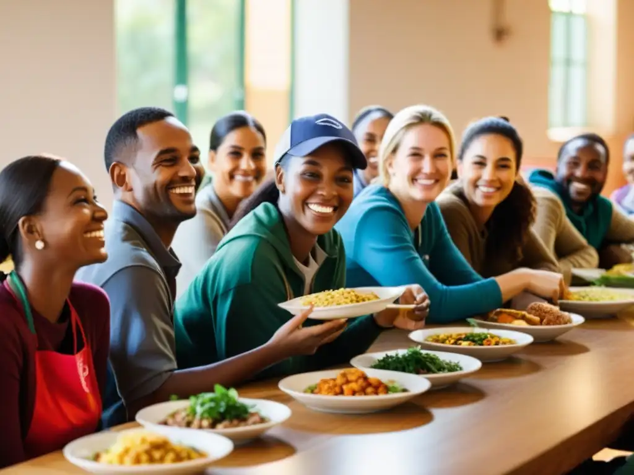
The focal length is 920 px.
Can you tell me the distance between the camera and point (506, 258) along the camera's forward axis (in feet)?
12.8

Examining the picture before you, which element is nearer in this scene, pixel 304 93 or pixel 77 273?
pixel 77 273

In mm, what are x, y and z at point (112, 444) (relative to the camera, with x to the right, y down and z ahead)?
(-342, 347, 1535)

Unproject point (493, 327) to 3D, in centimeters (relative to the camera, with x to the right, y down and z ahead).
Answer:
(54, 28, 279)

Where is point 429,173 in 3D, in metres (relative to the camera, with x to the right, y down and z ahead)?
(0.40, -0.23, 3.23)

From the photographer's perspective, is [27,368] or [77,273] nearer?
[27,368]

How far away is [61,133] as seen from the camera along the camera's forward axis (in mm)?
4430

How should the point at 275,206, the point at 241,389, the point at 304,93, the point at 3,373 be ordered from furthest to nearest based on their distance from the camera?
the point at 304,93
the point at 275,206
the point at 241,389
the point at 3,373

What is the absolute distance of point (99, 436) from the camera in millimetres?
1545

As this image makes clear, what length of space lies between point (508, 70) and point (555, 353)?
5454mm

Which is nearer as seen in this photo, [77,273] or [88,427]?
[88,427]

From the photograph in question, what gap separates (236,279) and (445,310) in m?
0.96

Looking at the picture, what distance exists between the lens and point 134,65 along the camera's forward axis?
5406mm

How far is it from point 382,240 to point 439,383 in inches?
41.9

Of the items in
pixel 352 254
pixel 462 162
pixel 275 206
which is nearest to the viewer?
pixel 275 206

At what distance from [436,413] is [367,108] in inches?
138

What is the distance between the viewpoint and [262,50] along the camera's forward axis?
6152mm

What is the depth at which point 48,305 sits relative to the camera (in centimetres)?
187

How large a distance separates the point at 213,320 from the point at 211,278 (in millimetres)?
115

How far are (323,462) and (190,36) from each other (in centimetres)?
450

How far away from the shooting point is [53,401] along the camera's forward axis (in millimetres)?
1816

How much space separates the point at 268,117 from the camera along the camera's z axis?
6.23 metres

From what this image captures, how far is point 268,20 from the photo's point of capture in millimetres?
6152
